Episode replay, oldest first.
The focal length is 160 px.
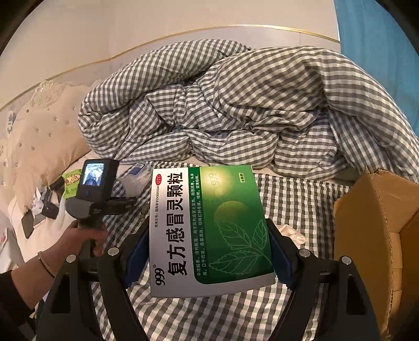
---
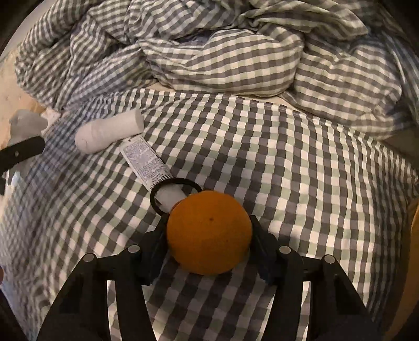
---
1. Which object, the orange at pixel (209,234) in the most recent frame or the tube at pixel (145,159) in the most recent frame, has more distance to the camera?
tube
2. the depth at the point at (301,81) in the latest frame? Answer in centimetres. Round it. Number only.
17
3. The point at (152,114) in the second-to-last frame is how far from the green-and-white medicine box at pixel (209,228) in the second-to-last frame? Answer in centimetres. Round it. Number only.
47
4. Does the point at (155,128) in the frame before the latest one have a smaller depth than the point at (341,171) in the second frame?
Nope
